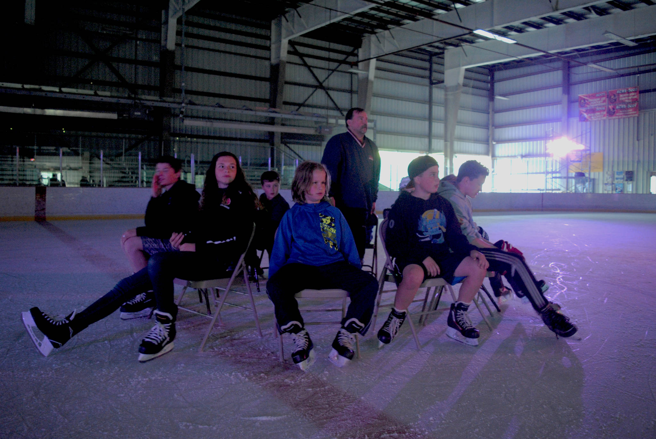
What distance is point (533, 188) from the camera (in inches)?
966

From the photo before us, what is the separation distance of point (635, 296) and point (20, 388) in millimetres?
4313

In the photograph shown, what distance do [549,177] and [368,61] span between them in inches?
424

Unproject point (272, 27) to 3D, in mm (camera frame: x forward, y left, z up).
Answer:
(18344, 2124, 7398)

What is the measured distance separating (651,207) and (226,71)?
57.3 feet

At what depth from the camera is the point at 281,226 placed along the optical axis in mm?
2691

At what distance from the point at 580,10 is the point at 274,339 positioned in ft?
62.7

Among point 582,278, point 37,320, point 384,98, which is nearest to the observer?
point 37,320

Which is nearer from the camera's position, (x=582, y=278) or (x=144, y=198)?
(x=582, y=278)

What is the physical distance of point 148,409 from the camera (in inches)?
74.5

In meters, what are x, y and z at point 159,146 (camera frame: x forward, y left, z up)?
(17.09, 6.04, 2.63)

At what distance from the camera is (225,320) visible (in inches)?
126

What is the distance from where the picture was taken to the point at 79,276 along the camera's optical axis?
461cm

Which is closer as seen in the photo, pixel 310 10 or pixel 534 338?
pixel 534 338

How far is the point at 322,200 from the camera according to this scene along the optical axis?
2.78m

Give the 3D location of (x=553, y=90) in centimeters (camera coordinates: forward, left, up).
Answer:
(2388, -1127, 646)

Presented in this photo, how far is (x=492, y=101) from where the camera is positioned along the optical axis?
85.4 feet

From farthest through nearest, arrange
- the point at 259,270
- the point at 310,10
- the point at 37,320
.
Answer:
the point at 310,10
the point at 259,270
the point at 37,320

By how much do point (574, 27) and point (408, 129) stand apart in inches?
320

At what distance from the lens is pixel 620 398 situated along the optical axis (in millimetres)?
2021

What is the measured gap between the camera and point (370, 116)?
21.0 metres

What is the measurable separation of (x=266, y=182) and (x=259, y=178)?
12.9 meters
